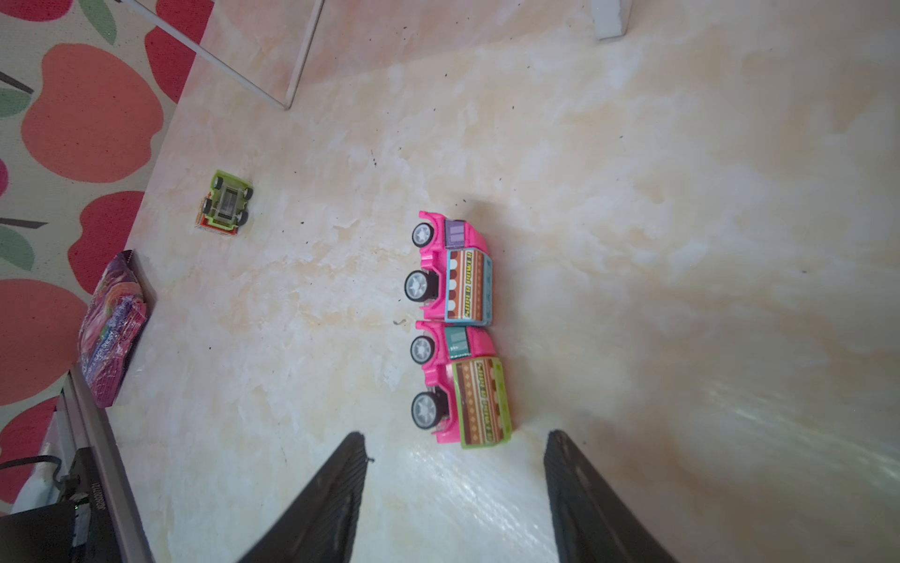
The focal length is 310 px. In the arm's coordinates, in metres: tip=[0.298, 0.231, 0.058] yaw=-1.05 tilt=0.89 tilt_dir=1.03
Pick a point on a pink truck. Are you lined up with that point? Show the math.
Pink truck: at (464, 405)
Spot straight below the gripper: (486, 437)
Gap right in the picture ≈ -0.008 m
Gap up in the picture ≈ 0.009 m
Picture right, in the arm's axes = (cos(yaw), sin(yaw)) = (cos(-1.05), sin(-1.05)) = (0.498, -0.867)
Picture up, in the arm's axes = (-sin(yaw), cos(yaw)) = (0.867, 0.498)
Move = gap right × picture right + gap up × picture up = -0.008 × (0.498, -0.867) + 0.009 × (0.867, 0.498) = (0.004, 0.011) m
Goal = tip + move = (0.298, 0.231) + (0.004, 0.011) = (0.302, 0.242) m
Distance to move = √(0.004² + 0.011²) = 0.012 m
Lined up (within 0.02 m)? 0.012 < 0.02, so yes
